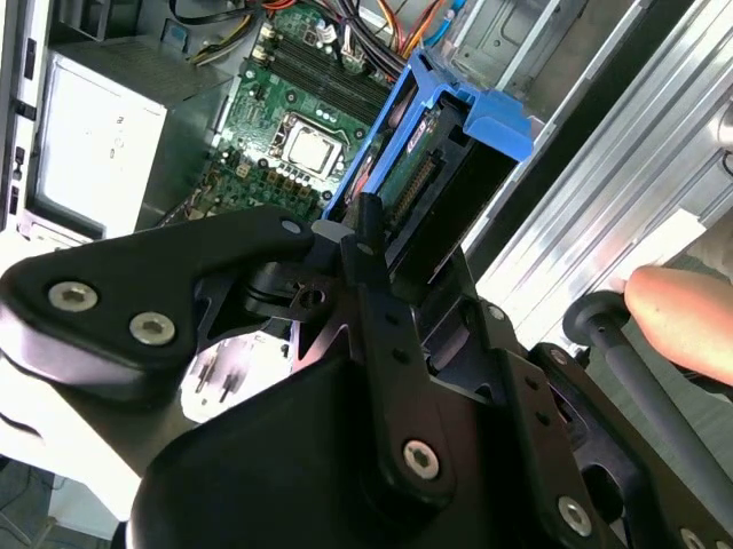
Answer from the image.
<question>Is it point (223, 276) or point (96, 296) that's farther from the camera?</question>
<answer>Farther: point (223, 276)</answer>
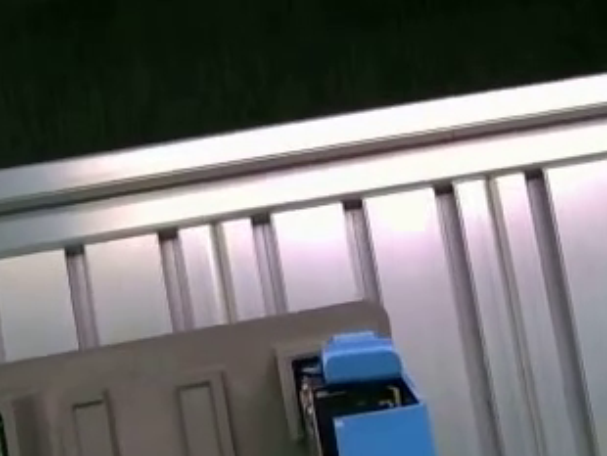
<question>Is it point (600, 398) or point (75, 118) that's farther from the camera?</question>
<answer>Farther: point (75, 118)</answer>
